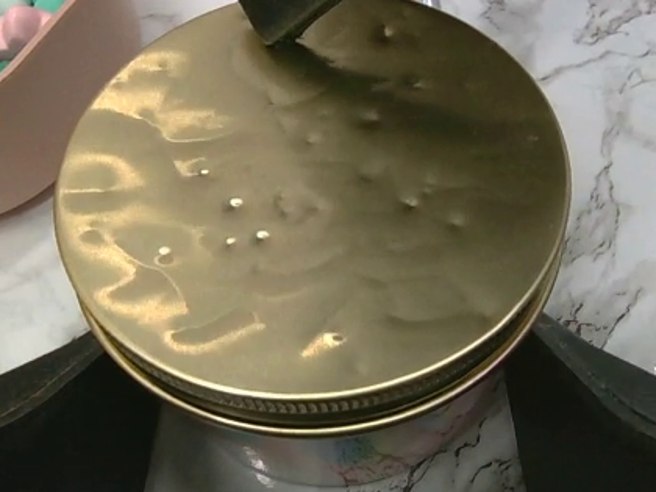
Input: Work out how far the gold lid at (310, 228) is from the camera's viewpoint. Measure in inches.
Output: 3.6
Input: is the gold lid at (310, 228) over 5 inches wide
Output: No
